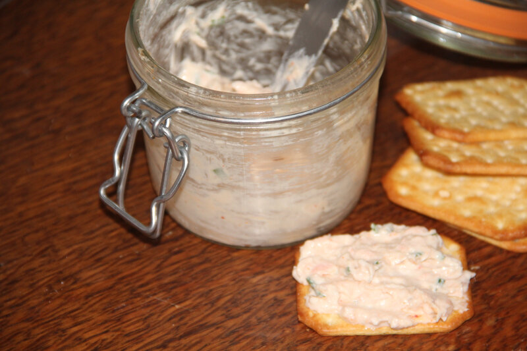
Work out how far the cracker topped with spread at (382, 282) is from the camera's viewpoint. Answer: Depth: 36.1 centimetres.
Give me the direct distance from the cracker at (350, 328) to the metal wire clasp at (129, 141). Answer: It comes to 10.6 centimetres.
Give me a length estimate for the metal wire clasp at (129, 141). Answer: I'd guess 5.4 centimetres.
What does the cracker at (350, 328) measure lengthwise? Answer: About 6.3 centimetres.
To grasp the cracker at (350, 328), what opening width is needed? Answer: 4.3 centimetres or so.
